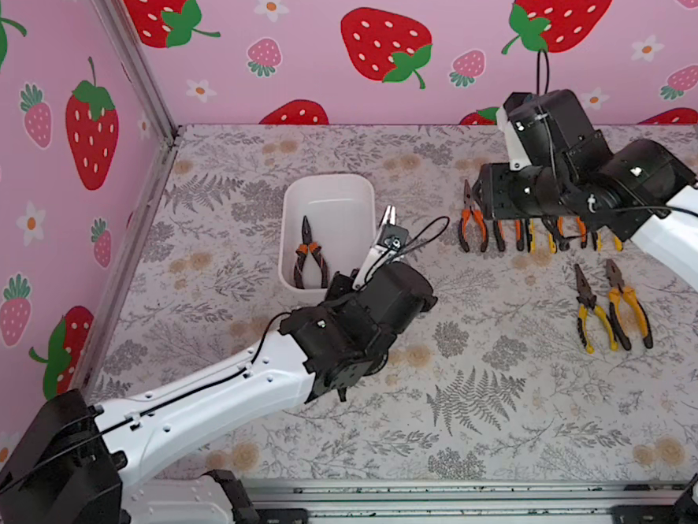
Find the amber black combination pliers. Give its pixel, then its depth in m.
(618, 292), 0.973 m
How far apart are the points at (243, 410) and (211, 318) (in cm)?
49.6
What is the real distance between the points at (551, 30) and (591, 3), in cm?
8.4
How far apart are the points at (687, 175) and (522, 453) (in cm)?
51.6
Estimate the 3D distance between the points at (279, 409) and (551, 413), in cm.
48.6
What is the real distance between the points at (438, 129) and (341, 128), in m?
0.209
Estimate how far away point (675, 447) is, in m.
0.829
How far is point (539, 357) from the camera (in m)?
0.917
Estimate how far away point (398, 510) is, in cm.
79.0
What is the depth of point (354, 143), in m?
1.213
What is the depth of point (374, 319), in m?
0.601
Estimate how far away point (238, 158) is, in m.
1.188
